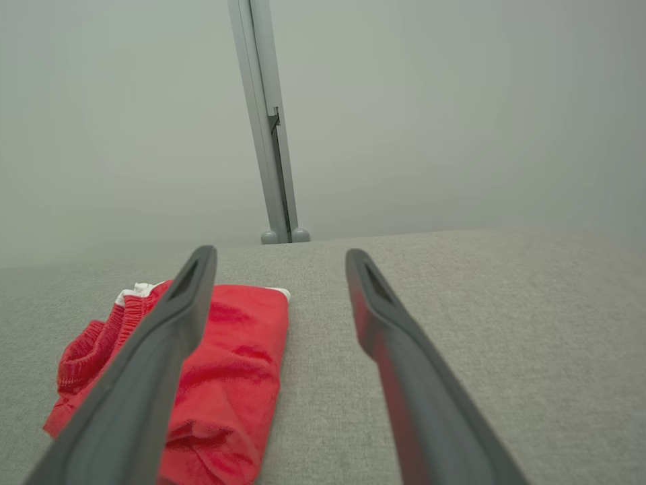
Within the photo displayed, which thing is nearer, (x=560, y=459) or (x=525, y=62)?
(x=560, y=459)

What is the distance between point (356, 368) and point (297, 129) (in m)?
0.486

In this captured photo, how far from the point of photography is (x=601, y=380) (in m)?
0.227

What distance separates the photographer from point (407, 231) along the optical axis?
0.716m

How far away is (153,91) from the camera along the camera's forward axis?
0.578m

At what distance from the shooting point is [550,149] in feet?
2.061

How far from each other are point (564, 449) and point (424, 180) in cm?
52.9

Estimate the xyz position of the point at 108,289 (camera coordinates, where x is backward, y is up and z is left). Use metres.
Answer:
(-0.358, -0.056, 0.252)

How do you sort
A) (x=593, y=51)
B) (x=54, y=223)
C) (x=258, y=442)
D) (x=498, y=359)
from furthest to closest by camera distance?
(x=54, y=223) → (x=593, y=51) → (x=498, y=359) → (x=258, y=442)

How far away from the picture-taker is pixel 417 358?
0.071 m

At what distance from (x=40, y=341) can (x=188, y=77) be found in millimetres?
492

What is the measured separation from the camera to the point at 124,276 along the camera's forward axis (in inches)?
15.28

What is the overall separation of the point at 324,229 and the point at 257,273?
36.6cm

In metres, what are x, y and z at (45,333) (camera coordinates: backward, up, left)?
(-0.293, -0.091, 0.276)

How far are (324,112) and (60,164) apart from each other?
578 millimetres

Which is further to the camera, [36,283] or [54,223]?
[54,223]

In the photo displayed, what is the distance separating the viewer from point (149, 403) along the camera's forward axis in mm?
58

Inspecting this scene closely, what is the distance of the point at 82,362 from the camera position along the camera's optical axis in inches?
7.85

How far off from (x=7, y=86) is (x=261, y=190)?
550 millimetres

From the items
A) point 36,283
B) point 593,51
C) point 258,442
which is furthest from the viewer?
point 593,51

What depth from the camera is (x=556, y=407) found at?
212 mm

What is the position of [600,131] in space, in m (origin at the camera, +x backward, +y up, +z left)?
(-0.612, 0.195, -0.486)
